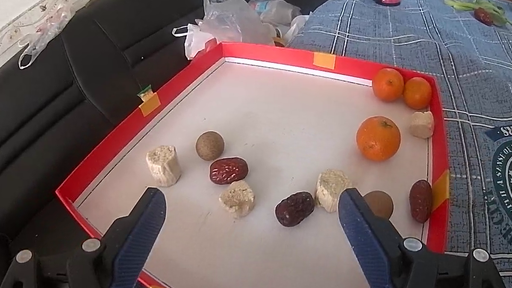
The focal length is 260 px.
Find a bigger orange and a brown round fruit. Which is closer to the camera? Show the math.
Bigger orange: at (379, 138), depth ≈ 17.4 cm
Brown round fruit: at (210, 144), depth ≈ 20.0 cm
Depths: 17.4 < 20.0
Closer to the camera: bigger orange
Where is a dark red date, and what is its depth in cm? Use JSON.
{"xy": [296, 207], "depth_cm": 15.3}
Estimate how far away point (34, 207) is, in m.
0.652
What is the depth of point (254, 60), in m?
0.321
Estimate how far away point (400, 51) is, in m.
0.317
